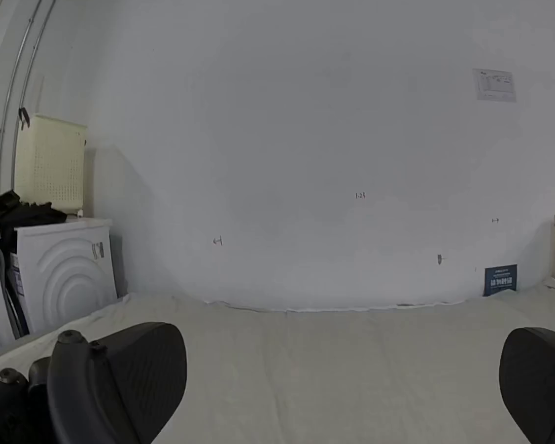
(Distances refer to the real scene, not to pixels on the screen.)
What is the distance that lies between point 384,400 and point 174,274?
45.47 inches

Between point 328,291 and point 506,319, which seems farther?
point 328,291

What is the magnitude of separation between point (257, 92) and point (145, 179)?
73.5 cm

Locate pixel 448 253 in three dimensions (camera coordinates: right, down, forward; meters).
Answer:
(0.718, 0.155, 1.040)

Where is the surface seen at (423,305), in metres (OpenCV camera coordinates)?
(0.608, 0.380, 1.074)

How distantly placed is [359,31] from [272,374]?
137.7 cm

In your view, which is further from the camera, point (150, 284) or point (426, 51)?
point (150, 284)

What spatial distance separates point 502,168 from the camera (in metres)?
0.940

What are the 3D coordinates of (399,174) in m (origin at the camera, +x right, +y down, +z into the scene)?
(0.503, -0.194, 1.070)

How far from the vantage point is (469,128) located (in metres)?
0.967

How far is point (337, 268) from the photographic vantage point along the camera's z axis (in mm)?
1166

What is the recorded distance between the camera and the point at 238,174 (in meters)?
1.254

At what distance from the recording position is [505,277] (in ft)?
3.175

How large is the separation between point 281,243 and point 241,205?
0.248 metres

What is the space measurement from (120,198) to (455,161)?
1.720m

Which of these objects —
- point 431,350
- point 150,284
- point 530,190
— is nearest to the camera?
point 431,350

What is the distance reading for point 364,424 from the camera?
44.8 cm

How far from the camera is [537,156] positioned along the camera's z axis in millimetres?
876

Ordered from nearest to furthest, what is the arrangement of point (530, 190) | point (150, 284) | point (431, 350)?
point (431, 350) < point (530, 190) < point (150, 284)

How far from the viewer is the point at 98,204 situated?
1.521 meters

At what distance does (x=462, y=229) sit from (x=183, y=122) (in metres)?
1.401

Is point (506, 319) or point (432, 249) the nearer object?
point (506, 319)

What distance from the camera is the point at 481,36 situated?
2.914 ft
